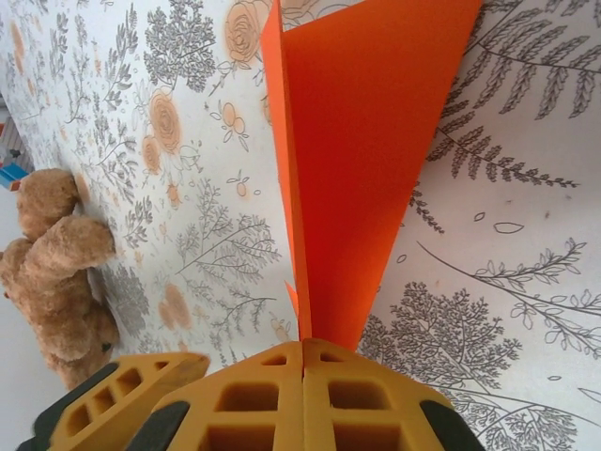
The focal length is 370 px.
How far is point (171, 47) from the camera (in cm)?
22.4
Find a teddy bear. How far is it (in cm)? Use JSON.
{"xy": [44, 265], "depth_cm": 41.7}
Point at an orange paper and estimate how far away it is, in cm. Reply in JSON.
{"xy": [360, 77], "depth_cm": 12.9}
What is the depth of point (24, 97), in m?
0.52
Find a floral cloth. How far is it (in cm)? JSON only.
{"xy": [141, 96], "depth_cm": 27.1}
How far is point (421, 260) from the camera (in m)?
0.15
